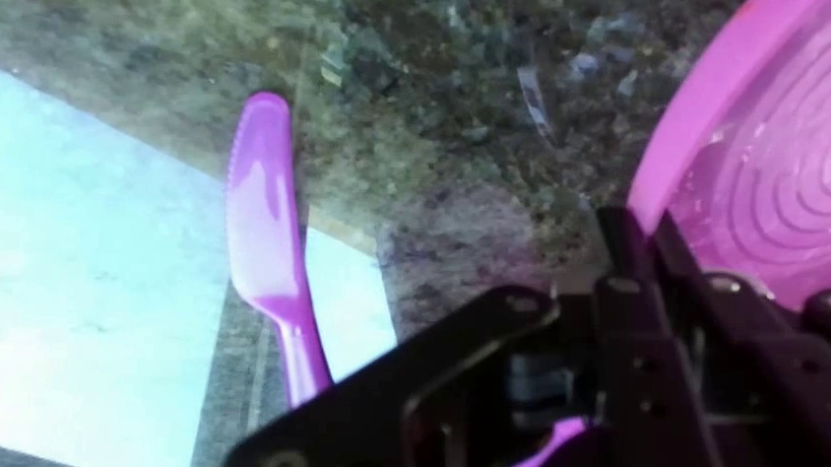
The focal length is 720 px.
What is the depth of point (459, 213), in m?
0.231
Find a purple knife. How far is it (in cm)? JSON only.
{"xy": [266, 207], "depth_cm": 21.7}
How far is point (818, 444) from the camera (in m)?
0.083
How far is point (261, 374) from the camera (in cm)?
25.5
